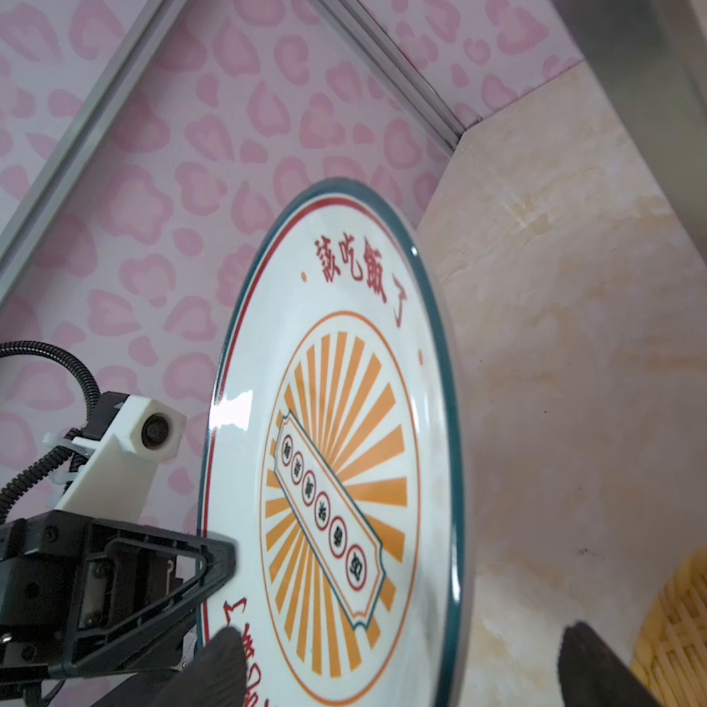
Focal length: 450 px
Operator: Along the approach direction, how far is the white orange-sunburst plate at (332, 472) past the fingertips in mm? No need to be exact.
Robot: 63
Operator: left or right to line up w/ the white orange-sunburst plate?
Robot: left
